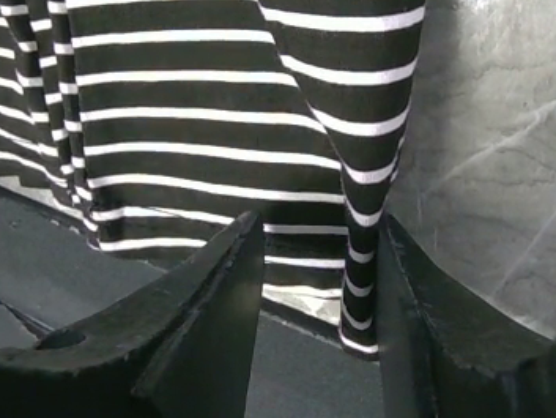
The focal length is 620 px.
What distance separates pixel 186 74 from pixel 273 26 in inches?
1.37

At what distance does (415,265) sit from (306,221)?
49 mm

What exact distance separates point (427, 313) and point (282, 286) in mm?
89

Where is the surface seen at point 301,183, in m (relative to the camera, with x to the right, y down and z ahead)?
(0.006, -0.006, 0.146)

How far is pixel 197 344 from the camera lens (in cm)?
9.1

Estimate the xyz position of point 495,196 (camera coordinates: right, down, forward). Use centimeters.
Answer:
(4.6, -0.3, 12.7)

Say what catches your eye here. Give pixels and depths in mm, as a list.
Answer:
- hem [363, 308]: 155 mm

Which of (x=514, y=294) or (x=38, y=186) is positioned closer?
(x=514, y=294)

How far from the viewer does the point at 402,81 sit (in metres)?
0.112

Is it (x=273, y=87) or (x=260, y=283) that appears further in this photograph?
(x=260, y=283)

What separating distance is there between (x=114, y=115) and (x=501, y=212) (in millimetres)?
101

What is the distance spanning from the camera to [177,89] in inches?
5.90

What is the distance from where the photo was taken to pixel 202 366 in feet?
0.307

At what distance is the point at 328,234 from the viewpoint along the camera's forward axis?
15.1cm

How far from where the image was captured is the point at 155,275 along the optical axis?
22.1cm

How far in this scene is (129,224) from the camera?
0.621 ft

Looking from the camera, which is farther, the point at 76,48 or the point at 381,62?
the point at 76,48

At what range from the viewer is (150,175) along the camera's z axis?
0.560 feet
